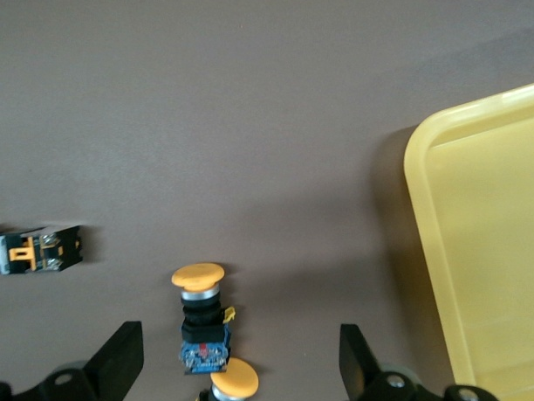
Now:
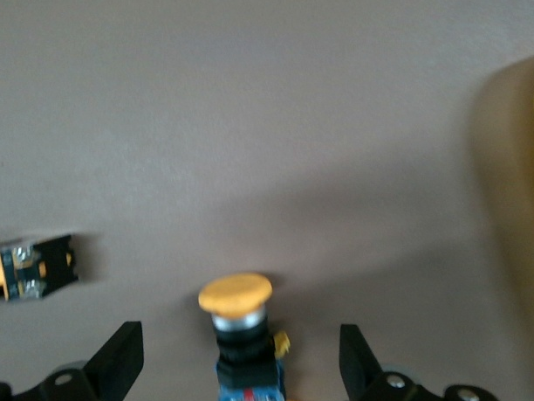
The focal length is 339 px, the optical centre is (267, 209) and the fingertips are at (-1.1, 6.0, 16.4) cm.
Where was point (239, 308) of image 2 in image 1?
[200, 286]
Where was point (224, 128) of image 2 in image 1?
[199, 158]
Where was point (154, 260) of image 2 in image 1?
[140, 249]
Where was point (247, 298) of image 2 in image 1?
[206, 279]
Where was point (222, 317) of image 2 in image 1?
[187, 292]
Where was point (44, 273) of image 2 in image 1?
[61, 252]
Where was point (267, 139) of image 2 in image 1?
[229, 168]
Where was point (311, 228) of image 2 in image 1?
[257, 234]
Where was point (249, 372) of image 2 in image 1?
[205, 331]
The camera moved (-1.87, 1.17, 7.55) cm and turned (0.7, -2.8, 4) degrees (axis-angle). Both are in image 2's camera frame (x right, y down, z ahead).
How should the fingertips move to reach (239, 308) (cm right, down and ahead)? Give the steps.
Match in image 1: (200, 286)
Lens distortion: small, but the parallax is too slight for a reliable depth
Estimated depth ≈ 16.9 cm
Right of the camera = (x - centre x) * depth / focal length = (239 - 267) * 16.9 / 339 = -1.4 cm
Down from the camera = (y - centre y) * depth / focal length = (308 - 209) * 16.9 / 339 = 4.9 cm
From the fingertips = (right, down, depth) - fingertips = (-1.4, 4.9, 16.9) - (-1.1, 6.0, 16.4) = (-0.3, -1.1, 0.5) cm
If I closed now, would that point be between the fingertips? maybe
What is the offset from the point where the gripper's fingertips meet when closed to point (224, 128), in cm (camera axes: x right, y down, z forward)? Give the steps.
Match in image 1: (199, 158)
Lens distortion: small
With the camera's turn undone = (199, 158) rotated by (-0.7, 2.8, -4) degrees = (213, 167)
Disparity in y = 167 - 128 = 39 px
Pixels from centre = 167 - 209 = -42 px
Depth = (focal length * move down - pixels from centre * move ahead) / disparity = (339 * 1.17 - (-42) * 7.55) / 39 = (396.63 - (-317.1)) / 39 = 713.73 / 39 = 18.3 cm
Right of the camera = (x - centre x) * depth / focal length = (224 - 267) * 18.3 / 339 = -2.3 cm
Down from the camera = (y - centre y) * depth / focal length = (128 - 209) * 18.3 / 339 = -4.4 cm
From the fingertips = (right, down, depth) - fingertips = (-2.3, -4.4, 18.3) - (-1.1, 6.0, 16.4) = (-1.2, -10.4, 1.9) cm
If I closed now, would that point be between the fingertips? no
